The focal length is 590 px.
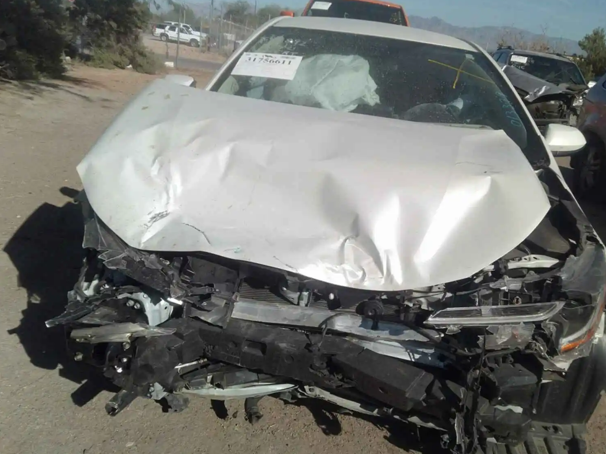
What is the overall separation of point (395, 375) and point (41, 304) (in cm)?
257

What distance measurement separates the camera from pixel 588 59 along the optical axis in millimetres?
22779

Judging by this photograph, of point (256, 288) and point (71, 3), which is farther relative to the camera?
point (71, 3)

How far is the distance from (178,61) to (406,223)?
21.7 meters

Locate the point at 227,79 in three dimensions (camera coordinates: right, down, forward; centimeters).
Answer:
(-49, -98, 391)

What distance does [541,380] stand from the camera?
2351 millimetres

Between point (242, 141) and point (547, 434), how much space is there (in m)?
1.93

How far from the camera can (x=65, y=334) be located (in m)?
2.53

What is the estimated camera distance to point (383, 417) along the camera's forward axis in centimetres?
257

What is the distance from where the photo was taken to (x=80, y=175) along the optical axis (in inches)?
109

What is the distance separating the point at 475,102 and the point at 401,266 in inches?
71.8

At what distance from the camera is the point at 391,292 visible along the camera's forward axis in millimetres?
2469

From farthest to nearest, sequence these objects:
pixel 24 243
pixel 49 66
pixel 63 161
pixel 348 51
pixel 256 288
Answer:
pixel 49 66
pixel 63 161
pixel 24 243
pixel 348 51
pixel 256 288

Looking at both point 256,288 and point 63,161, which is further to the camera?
point 63,161

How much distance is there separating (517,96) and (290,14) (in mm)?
7367

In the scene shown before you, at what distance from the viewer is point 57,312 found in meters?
3.75

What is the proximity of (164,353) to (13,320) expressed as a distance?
1.78 m

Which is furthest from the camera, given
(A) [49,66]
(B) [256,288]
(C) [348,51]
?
(A) [49,66]

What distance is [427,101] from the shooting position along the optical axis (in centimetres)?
369

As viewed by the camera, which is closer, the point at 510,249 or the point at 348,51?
the point at 510,249

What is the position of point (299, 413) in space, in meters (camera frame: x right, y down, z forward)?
(-0.02, 0.97, 3.07)

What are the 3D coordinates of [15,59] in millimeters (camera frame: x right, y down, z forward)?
(-5572, -3252, 11688)

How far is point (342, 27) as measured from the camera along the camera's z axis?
4243 millimetres
